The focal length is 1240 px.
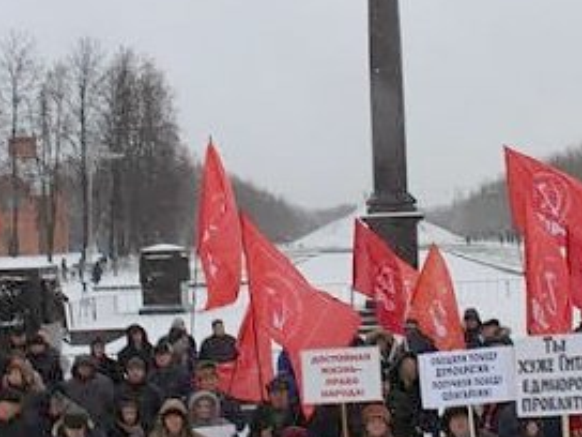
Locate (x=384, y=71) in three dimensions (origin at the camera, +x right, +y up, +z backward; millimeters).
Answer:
(1805, 2837, -23982)

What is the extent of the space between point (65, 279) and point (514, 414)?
47.3m

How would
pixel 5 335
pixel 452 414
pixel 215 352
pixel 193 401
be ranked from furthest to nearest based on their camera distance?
1. pixel 5 335
2. pixel 215 352
3. pixel 193 401
4. pixel 452 414

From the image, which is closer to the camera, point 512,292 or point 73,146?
point 512,292

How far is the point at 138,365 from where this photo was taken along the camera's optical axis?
11.4 metres

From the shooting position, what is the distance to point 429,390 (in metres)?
9.37

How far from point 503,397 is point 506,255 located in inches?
2444

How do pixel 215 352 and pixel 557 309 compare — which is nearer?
pixel 557 309

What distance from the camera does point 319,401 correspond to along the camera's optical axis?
10107mm

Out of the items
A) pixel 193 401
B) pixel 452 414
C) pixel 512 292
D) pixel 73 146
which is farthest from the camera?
pixel 73 146

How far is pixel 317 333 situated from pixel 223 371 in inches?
145

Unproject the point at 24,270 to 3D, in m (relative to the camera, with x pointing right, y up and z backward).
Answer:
(-4.85, -0.96, -22.85)

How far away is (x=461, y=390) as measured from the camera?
9.37 meters

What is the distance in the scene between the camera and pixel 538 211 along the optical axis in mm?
10341

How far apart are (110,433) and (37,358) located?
3.56 meters

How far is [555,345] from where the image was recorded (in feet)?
30.3

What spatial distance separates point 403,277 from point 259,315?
521cm

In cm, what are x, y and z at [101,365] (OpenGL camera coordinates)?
(-199, -154, -1312)

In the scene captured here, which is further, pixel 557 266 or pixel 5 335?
pixel 5 335

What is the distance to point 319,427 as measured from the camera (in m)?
10.6

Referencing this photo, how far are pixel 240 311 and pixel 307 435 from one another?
24.8 m

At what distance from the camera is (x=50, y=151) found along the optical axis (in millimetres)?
66364

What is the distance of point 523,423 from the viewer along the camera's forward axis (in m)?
10.2
